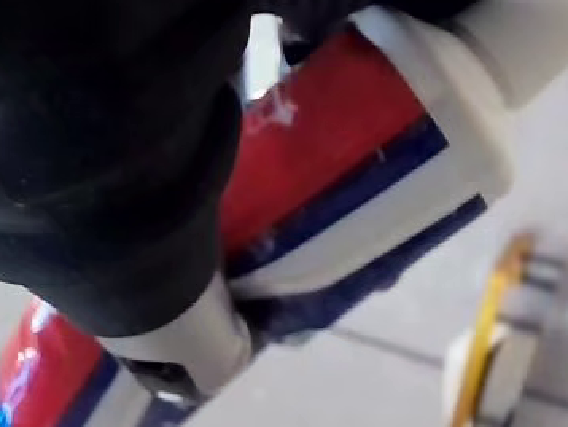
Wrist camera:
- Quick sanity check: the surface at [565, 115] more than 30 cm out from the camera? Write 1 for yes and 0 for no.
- 1
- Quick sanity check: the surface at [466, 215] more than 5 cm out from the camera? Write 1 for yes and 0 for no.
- 1
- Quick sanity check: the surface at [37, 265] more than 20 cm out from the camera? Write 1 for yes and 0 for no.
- 0
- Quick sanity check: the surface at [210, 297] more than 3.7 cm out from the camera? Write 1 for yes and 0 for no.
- 1
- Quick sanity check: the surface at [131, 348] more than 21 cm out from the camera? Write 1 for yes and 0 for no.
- 0
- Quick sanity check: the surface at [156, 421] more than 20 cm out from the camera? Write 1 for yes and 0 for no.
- 0
